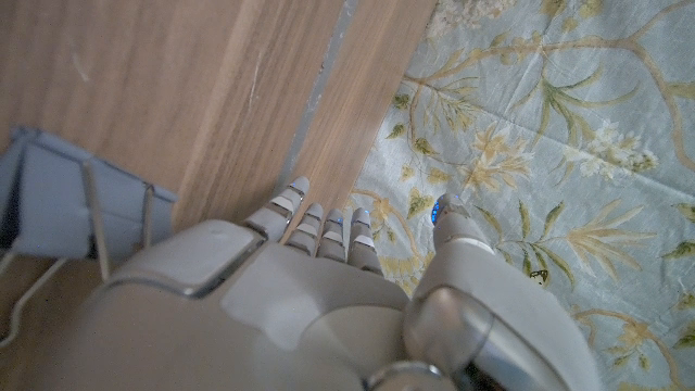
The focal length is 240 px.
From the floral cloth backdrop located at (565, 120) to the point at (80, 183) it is 49.6 cm.
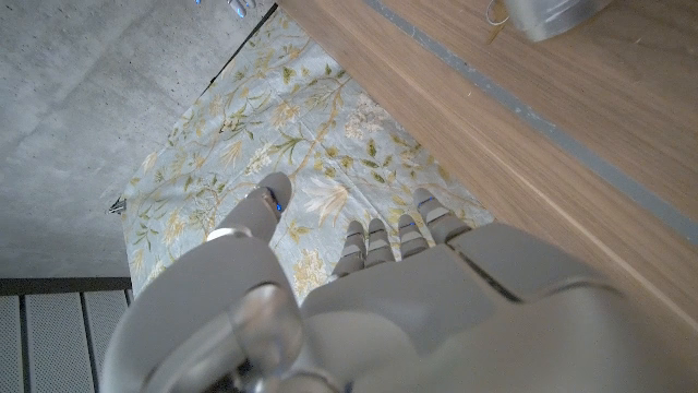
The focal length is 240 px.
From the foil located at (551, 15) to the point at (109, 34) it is 108.9 cm.
